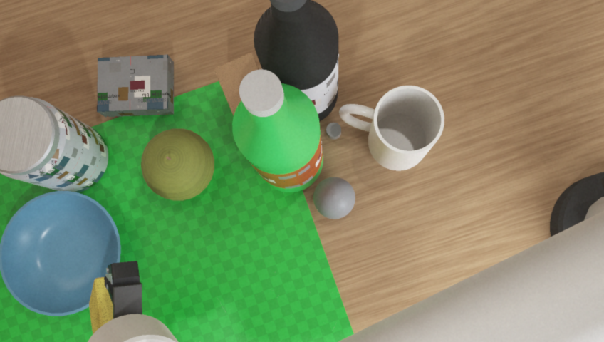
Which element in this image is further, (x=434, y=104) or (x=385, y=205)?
(x=385, y=205)

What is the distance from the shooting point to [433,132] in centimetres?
68.6

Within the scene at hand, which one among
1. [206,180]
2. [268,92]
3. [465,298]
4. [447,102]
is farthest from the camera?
[447,102]

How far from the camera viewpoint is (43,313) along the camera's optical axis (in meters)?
0.70

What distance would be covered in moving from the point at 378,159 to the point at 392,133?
0.128 feet

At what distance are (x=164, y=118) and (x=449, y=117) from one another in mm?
333

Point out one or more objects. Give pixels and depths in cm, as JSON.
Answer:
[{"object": "bowl", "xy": [58, 251], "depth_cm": 74.4}, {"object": "bottle", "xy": [278, 132], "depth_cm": 51.6}, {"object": "cap", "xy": [333, 130], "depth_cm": 74.0}, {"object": "mug", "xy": [399, 126], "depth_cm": 74.7}]

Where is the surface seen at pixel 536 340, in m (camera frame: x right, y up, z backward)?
(0.118, -0.085, -0.327)

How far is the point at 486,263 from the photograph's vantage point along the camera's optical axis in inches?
28.52

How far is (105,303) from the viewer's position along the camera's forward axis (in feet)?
1.99

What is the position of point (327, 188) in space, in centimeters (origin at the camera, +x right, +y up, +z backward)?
(2.7, -1.9, -70.1)

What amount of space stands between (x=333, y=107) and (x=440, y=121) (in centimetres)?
15.3

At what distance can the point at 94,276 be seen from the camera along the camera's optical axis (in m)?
0.74

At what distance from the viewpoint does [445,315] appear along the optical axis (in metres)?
0.35

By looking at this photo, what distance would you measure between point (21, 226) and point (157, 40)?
26.5cm

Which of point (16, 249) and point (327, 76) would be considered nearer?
point (327, 76)

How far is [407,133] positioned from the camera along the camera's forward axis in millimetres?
746

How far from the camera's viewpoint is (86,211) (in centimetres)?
73.8
